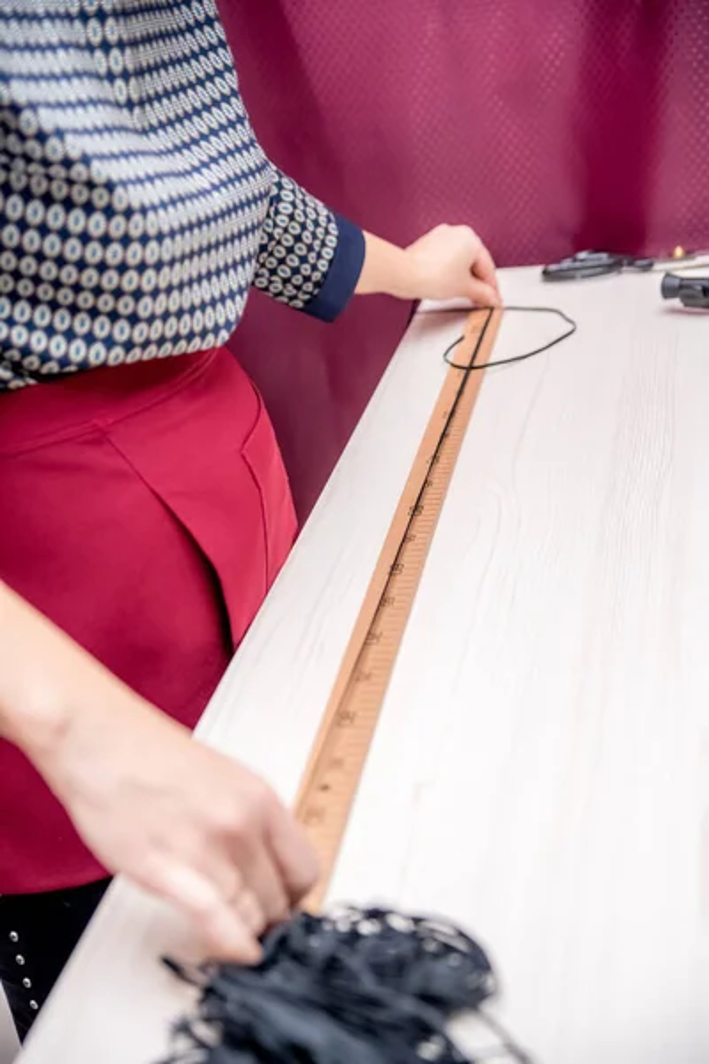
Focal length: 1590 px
**Depth reading at the navy blue cuff near column 339, row 273, in metres?**
1.79 metres.

**Can you measure the wooden ruler near column 387, row 609 to the navy blue cuff near column 339, row 273, in metres?**
0.51 metres.

**how far away is the scissors on table near column 594, row 265 from the point at column 124, row 814
I need it in metres.**
1.13 metres.

